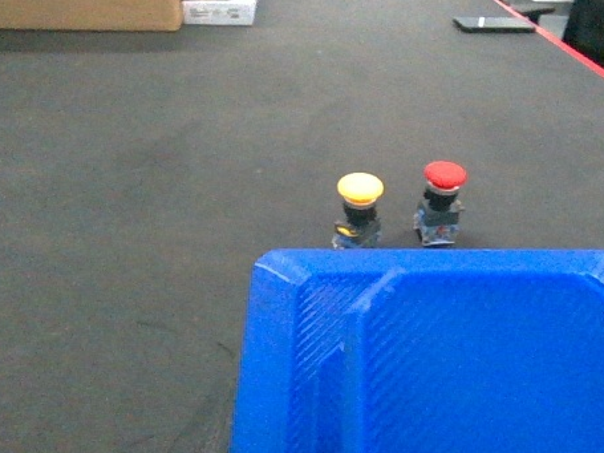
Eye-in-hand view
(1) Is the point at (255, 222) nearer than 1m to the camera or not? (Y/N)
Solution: Y
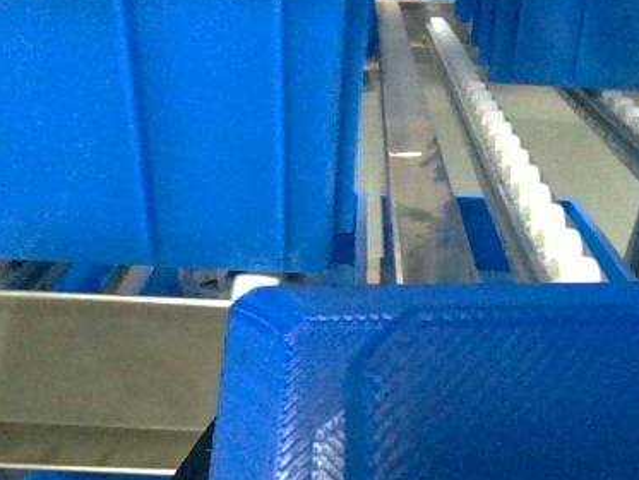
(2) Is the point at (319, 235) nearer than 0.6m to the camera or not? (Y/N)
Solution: Y
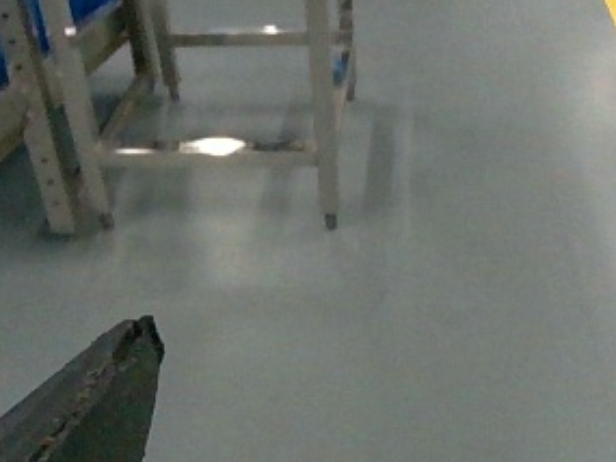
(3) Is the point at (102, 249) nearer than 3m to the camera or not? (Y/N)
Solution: Y
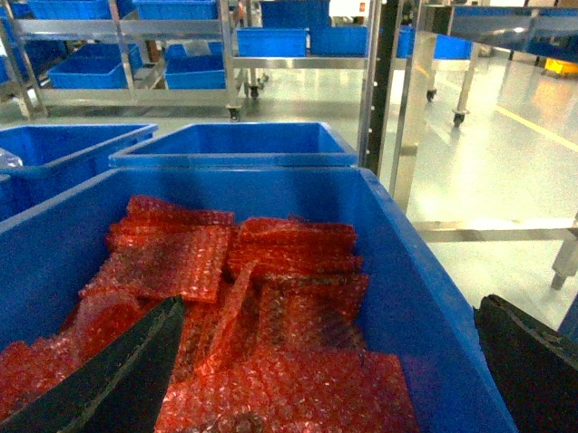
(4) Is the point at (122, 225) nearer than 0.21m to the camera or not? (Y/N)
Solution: N
